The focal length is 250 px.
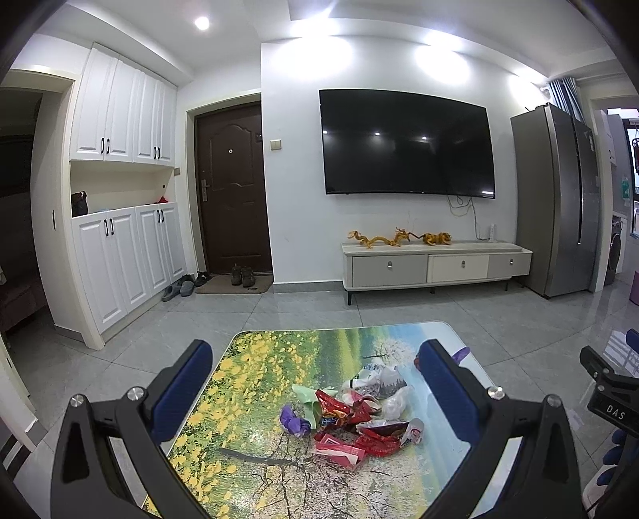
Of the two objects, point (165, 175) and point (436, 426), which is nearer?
point (436, 426)

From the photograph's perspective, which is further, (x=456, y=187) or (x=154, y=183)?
(x=154, y=183)

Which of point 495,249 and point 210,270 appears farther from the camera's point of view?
point 210,270

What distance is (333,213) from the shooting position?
1.936 metres

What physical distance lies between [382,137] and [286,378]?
1835 mm

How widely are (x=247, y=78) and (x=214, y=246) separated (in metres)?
1.979

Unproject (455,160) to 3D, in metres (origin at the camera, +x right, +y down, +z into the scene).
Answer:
(1.174, -0.916, 1.684)

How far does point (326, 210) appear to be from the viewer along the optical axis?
6.339 ft

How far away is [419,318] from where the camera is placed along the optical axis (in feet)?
5.052

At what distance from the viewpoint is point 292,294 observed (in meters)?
2.106

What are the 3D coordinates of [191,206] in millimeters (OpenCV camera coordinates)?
(-1387, -703, 2430)

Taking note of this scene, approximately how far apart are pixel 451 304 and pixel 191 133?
3142 mm

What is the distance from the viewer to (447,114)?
1.559 meters

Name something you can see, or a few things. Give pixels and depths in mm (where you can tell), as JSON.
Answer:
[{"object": "dark brown door", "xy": [234, 188], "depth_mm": 2521}, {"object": "low drawer cabinet", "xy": [435, 266], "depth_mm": 1731}, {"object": "steel refrigerator", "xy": [558, 200]}, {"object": "large black television", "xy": [407, 144], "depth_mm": 1678}]

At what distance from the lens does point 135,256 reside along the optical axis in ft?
5.555

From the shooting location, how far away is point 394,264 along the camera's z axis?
1.735 m

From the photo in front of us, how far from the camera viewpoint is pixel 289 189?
190.5 centimetres

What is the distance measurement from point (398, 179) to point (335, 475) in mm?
1923
